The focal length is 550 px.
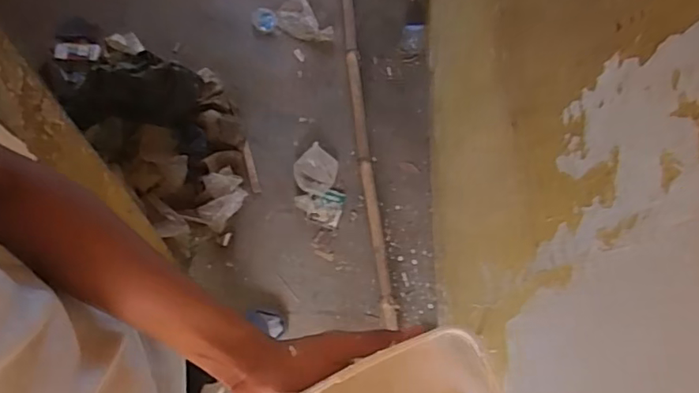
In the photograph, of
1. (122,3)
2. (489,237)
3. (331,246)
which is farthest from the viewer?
(122,3)

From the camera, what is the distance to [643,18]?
69.6cm

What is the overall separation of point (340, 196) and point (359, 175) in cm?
8.6

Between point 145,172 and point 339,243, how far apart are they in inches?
22.51

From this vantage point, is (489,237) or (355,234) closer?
(489,237)

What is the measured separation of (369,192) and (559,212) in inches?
32.08

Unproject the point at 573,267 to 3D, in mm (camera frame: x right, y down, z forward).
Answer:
(326, 103, 812)

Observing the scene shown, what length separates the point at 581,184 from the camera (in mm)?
789

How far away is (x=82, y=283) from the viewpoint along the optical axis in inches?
16.04

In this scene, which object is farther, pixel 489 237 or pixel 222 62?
pixel 222 62

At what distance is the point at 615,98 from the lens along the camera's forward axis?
721 millimetres

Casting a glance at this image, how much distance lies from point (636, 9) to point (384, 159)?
1.094m

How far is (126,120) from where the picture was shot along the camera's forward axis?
1.440m

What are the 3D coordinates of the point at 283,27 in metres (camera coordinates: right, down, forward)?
(-0.218, -0.551, 1.775)

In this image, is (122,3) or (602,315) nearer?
(602,315)

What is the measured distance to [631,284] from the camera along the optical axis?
69.0 cm

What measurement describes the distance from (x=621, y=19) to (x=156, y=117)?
1104 millimetres

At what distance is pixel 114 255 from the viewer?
41.0cm

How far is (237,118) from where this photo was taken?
1.595 m

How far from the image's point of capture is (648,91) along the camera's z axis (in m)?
0.659

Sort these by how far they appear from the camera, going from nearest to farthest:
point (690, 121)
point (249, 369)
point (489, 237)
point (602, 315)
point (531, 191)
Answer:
point (249, 369) → point (690, 121) → point (602, 315) → point (531, 191) → point (489, 237)

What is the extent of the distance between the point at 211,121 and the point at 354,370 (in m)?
1.295

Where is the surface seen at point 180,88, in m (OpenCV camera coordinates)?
(-0.426, -0.271, 1.356)
